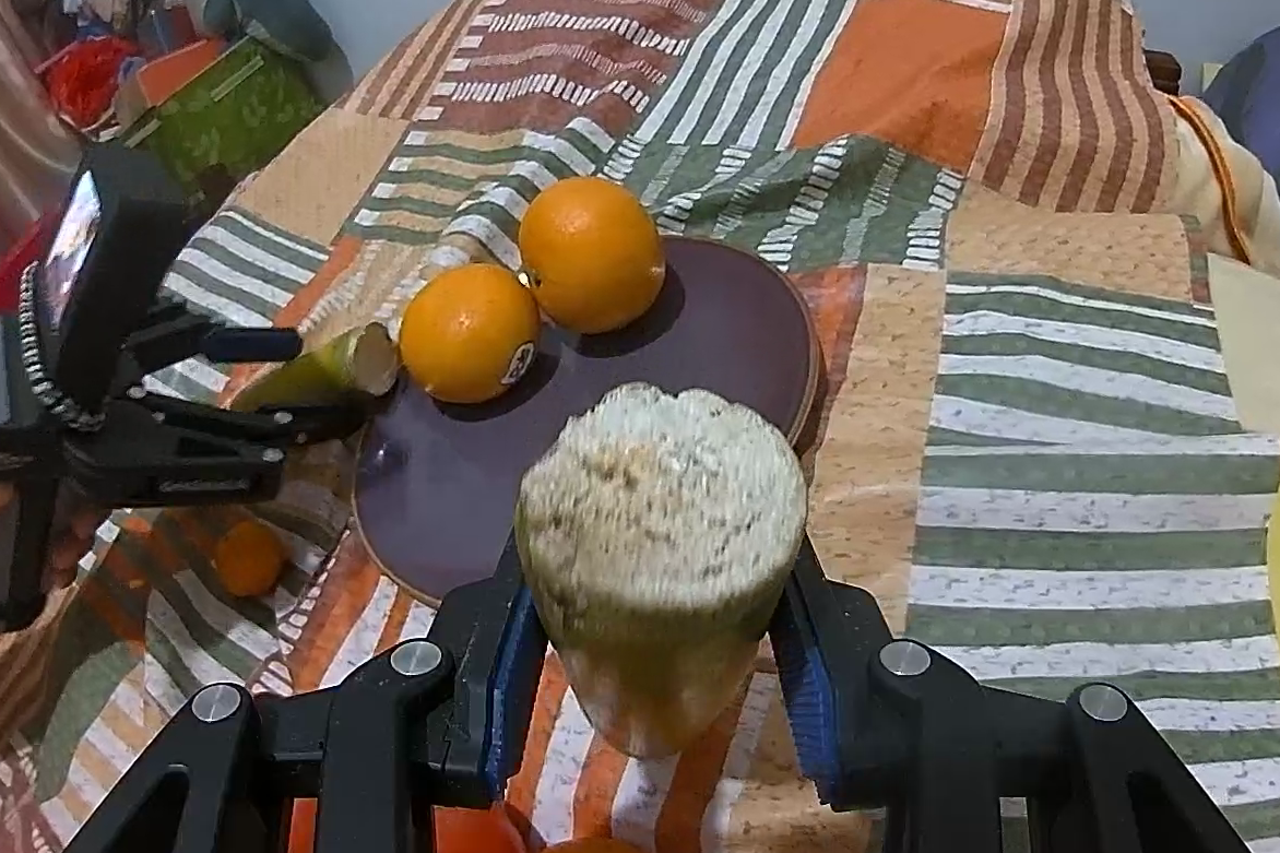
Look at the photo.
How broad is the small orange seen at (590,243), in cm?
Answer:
about 5.7 centimetres
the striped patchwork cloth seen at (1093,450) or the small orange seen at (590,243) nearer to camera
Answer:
the striped patchwork cloth
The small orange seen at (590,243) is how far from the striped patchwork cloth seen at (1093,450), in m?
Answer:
about 0.197 metres
